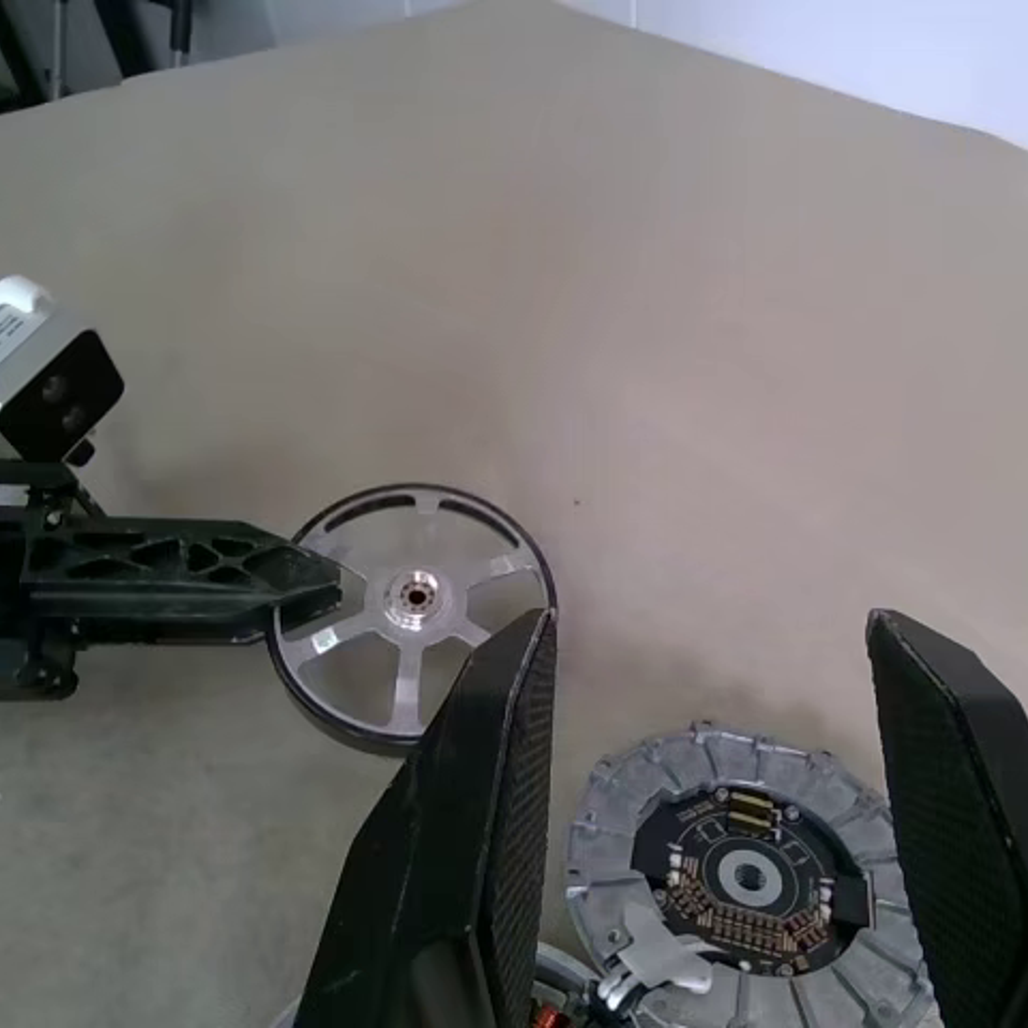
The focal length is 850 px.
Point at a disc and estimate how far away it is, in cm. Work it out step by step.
Location: (444, 568)
Edge pixels: (295, 699), (491, 504)
Apparent span = √((491 - 295)² + (699 - 504)²) = 276 px
Real span ≈ 8.8 cm
Depth = focal length · real span / apparent span = 850 · 8.8 / 276 = 27.1 cm
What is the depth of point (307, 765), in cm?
22.4
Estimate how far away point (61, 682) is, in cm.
21.4
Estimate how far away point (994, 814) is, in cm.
6.7
